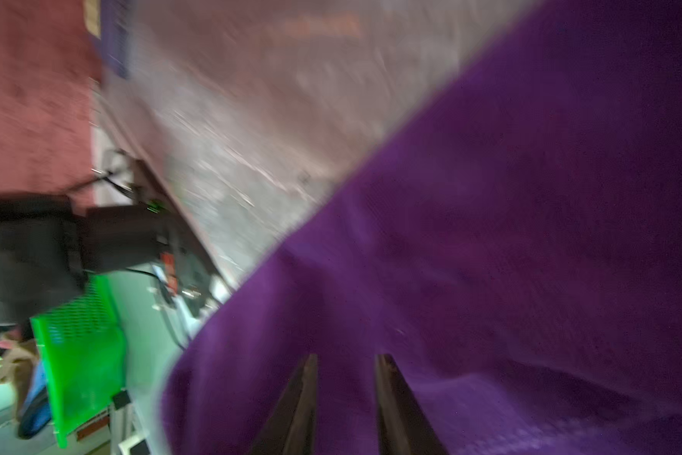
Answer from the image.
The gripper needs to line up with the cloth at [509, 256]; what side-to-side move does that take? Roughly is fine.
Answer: Right: 6 cm
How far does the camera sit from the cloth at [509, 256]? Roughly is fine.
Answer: Approx. 10 cm
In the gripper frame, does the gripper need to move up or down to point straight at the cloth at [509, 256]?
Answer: Up
